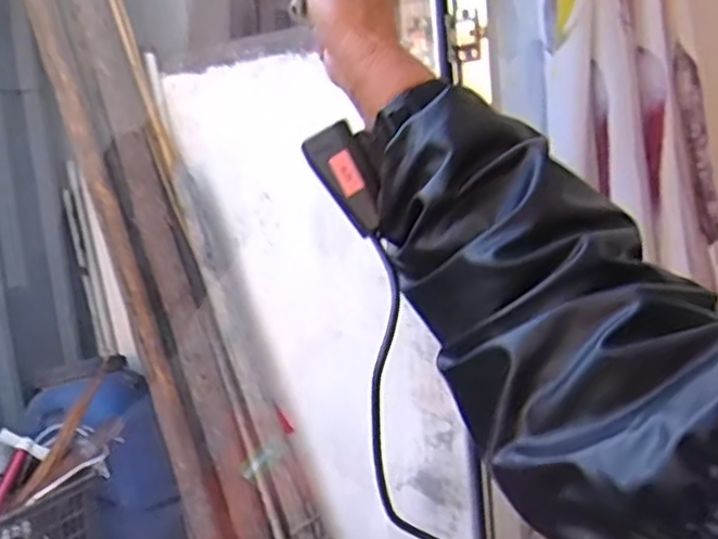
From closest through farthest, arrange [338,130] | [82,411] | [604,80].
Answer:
1. [338,130]
2. [604,80]
3. [82,411]

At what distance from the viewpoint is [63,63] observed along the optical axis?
184.3cm

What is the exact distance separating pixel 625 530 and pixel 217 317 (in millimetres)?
1716

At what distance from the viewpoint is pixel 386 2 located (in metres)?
0.420

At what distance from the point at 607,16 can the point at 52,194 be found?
1702 millimetres

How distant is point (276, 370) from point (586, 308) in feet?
5.481

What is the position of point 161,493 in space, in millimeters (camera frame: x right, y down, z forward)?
(-529, 597, 1875)

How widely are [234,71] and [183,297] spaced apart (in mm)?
649

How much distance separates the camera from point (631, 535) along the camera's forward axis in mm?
292

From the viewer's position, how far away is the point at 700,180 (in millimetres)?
1073

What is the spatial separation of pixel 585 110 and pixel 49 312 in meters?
1.666

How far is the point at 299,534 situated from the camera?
191.7 centimetres

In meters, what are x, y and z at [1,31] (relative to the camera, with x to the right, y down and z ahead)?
(-1.015, -0.674, 1.922)

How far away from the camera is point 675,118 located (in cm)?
103.2

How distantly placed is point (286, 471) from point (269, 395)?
0.674ft

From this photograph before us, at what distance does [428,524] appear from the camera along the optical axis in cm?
188.2

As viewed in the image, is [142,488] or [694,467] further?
[142,488]

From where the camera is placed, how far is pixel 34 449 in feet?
5.788

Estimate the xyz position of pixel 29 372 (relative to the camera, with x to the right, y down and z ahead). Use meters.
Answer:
(-0.952, 0.297, 1.997)

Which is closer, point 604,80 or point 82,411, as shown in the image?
point 604,80

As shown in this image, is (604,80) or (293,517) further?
(293,517)

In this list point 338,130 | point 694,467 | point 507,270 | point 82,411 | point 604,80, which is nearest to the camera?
point 694,467

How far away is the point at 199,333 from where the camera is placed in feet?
6.281
